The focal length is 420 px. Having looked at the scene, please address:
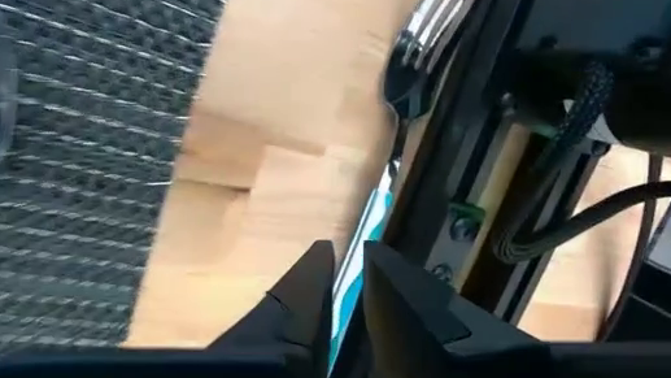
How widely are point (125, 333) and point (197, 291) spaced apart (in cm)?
2.7

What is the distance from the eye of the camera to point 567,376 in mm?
36

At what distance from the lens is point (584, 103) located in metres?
0.117

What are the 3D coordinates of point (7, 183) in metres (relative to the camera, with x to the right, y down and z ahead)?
(-0.088, -0.001, 0.108)

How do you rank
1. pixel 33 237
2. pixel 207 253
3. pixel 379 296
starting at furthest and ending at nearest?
pixel 207 253 → pixel 33 237 → pixel 379 296

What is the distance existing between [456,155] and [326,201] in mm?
48

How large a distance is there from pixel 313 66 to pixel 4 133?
0.282 feet

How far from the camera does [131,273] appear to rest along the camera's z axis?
0.132 meters

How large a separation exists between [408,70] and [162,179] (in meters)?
0.088

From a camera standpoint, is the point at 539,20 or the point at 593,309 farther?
the point at 593,309

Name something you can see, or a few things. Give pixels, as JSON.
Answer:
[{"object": "blue handle", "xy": [356, 251]}]

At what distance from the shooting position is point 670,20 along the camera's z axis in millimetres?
92

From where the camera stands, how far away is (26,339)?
125mm

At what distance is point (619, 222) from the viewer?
9.62 inches

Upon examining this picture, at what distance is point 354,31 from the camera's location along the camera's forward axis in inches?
5.32

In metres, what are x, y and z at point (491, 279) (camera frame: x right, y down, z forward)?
(0.070, 0.041, 0.193)

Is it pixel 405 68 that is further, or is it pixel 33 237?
pixel 405 68

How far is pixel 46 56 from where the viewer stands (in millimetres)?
102
